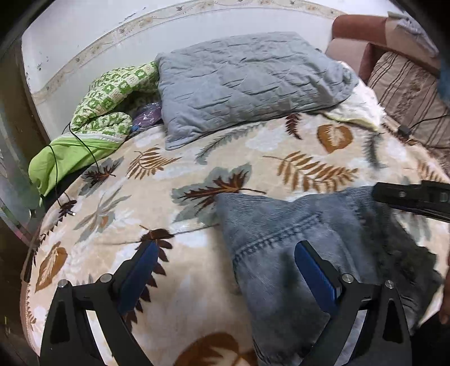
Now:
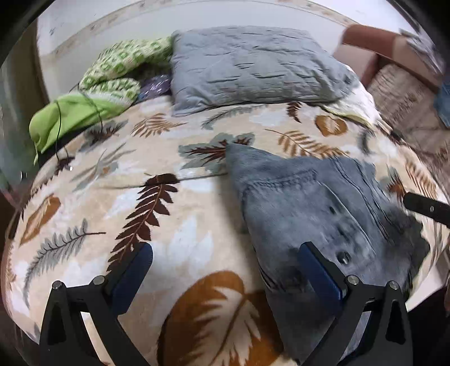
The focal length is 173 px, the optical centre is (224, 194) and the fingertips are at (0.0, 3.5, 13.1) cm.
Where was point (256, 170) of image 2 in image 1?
[246, 227]
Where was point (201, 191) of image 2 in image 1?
[195, 245]
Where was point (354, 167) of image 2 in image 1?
[367, 201]
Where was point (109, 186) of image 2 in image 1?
[108, 242]
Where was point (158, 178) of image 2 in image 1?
[152, 234]
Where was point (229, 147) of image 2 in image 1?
[218, 196]
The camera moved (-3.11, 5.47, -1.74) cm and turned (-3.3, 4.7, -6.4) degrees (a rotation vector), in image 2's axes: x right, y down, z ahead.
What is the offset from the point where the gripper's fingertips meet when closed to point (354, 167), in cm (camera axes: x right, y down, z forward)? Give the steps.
In image 1: (367, 201)
Lens distortion: too large to triangulate
Depth by eye ≈ 17.7 cm
Right of the camera ≈ 17.0 cm
Down from the camera ≈ -3.5 cm
Offset = (right, down, depth) - fingertips = (17.0, -3.5, 17.7) - (0.0, 3.5, 13.1) = (17.0, -7.0, 4.6) cm
Would the fingertips close on that exact spot? no
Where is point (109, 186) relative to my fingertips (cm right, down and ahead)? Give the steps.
In image 1: (108, 242)
Lens distortion: too large to triangulate
Depth by eye ≈ 23.5 cm
Right of the camera ≈ -18.5 cm
Down from the camera ≈ -1.2 cm
Offset = (right, down, depth) - fingertips = (-18.5, -1.2, 23.5) - (0.0, 3.5, 13.1) = (-18.5, -4.7, 10.4) cm
Would the fingertips close on that exact spot? no
